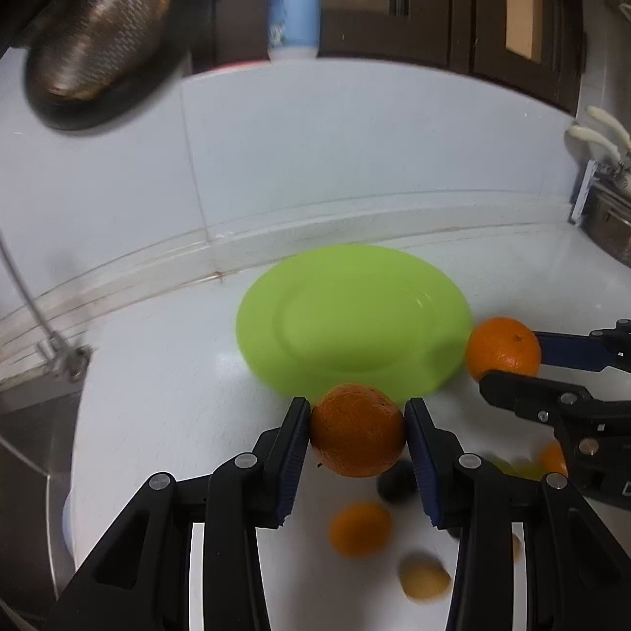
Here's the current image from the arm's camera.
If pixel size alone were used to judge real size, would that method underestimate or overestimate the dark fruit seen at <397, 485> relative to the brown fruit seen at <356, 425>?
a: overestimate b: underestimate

b

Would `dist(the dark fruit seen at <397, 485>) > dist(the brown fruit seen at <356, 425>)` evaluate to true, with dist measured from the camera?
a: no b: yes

b

